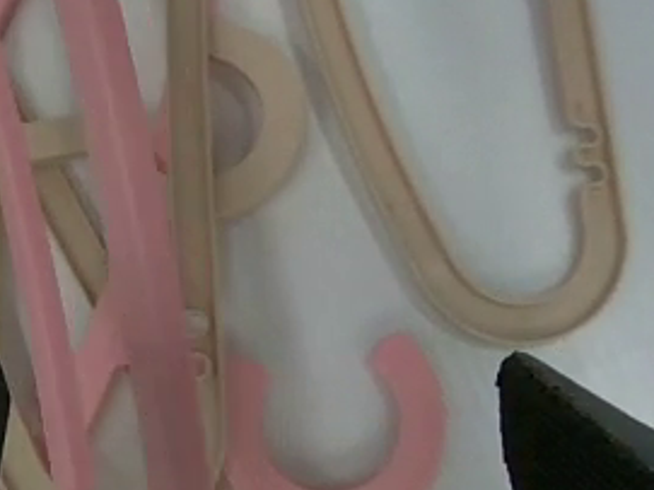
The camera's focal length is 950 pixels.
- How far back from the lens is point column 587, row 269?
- Relative to the camera, point column 587, row 269 sits at a depth of 13.4 in.
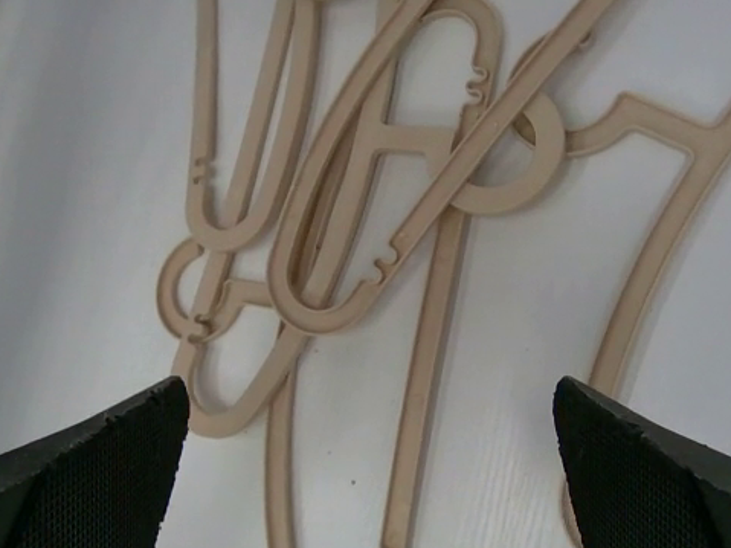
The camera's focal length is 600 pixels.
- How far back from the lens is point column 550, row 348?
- Relative to the camera, point column 550, row 348 sits at a depth of 12.6 in.
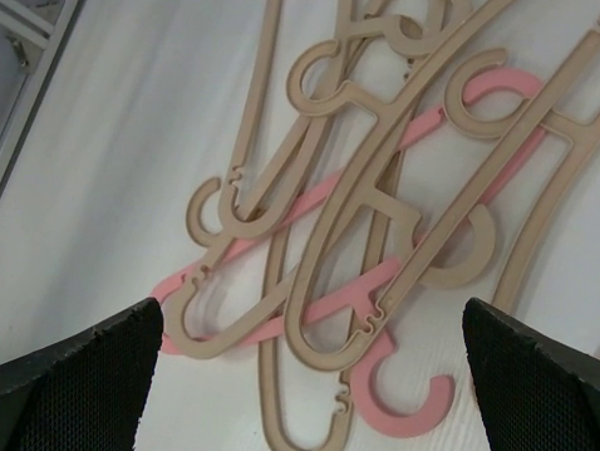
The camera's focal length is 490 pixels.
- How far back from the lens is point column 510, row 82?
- Relative to the camera, point column 510, row 82 sits at a depth of 15.6 in.
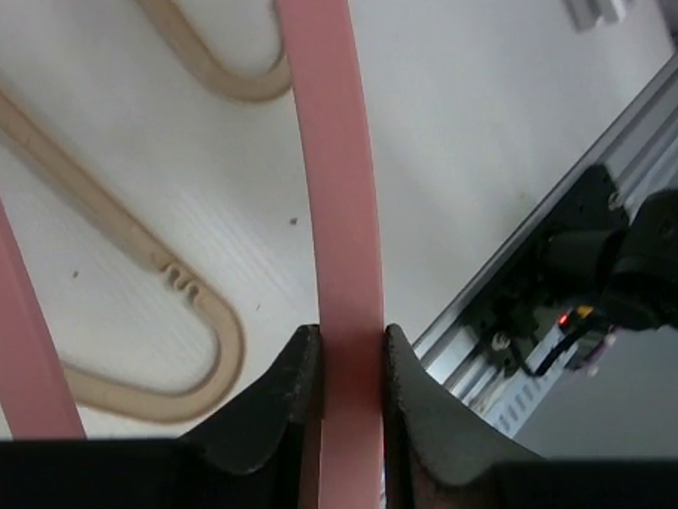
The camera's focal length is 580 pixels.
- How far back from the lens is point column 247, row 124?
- Relative to the camera, point column 247, row 124 sits at a depth of 13.4 in.
